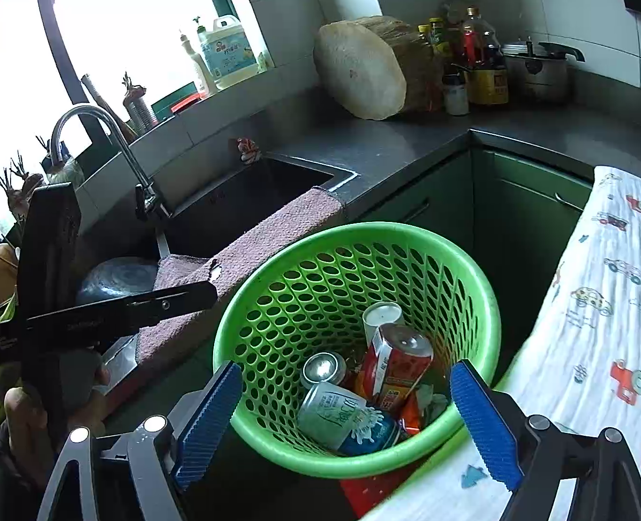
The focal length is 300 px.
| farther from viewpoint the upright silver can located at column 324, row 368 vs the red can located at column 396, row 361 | The upright silver can |
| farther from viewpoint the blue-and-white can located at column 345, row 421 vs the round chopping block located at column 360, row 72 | The round chopping block |
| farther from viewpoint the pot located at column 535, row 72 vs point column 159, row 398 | The pot located at column 535, row 72 |
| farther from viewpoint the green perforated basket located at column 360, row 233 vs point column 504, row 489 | The green perforated basket located at column 360, row 233 |
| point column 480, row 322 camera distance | 21.3cm |
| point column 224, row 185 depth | 74.8cm |
